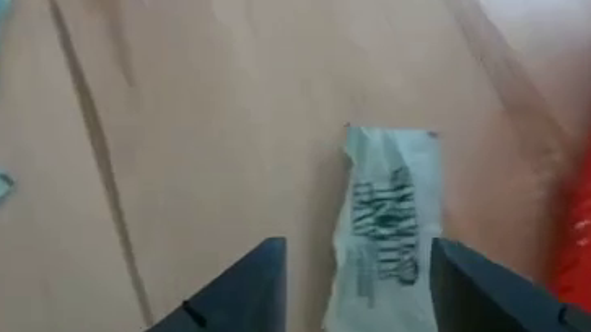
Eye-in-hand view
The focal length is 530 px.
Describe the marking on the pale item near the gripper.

It has dark, blurry printed lines that look like writing or a logo.

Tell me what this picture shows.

A blurry close-up shows a small, pale, packet-like item near a dark gripper on a tan surface, with something red at the right edge and bits of pale teal at the left edge.

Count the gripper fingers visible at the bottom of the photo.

There are two gripper fingers visible.

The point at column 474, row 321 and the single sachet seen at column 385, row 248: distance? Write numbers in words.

fifty-five millimetres

